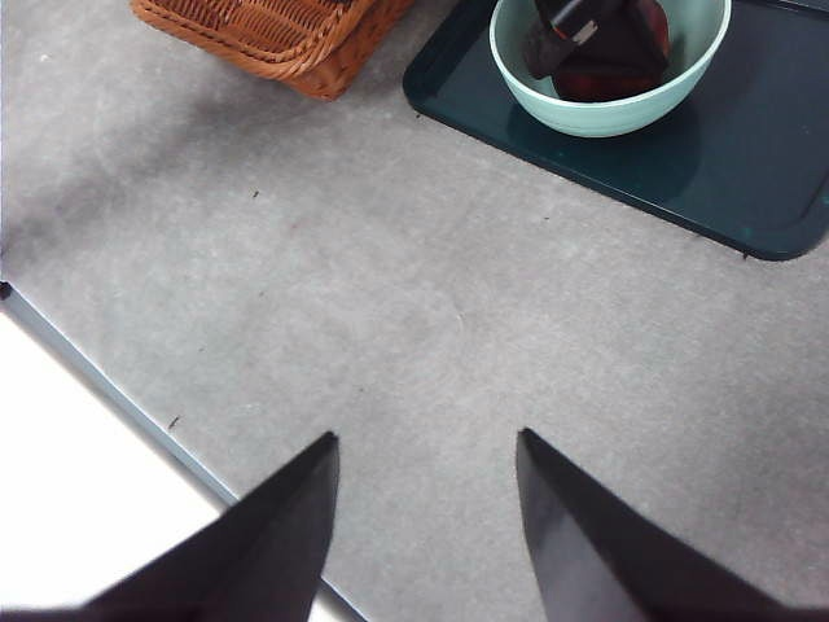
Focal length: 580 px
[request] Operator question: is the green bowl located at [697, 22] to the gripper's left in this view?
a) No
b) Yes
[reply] a
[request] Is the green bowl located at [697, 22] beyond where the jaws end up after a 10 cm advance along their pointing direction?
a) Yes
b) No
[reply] a
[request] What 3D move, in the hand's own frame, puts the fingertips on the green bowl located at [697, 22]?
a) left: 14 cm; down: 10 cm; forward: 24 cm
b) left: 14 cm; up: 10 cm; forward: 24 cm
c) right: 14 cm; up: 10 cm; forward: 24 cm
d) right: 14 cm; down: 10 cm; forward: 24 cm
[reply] c
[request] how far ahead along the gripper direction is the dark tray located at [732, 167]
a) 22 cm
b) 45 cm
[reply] a
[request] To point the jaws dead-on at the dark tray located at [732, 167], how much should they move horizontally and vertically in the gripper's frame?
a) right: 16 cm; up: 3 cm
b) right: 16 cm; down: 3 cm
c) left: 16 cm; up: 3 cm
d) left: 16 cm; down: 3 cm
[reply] a
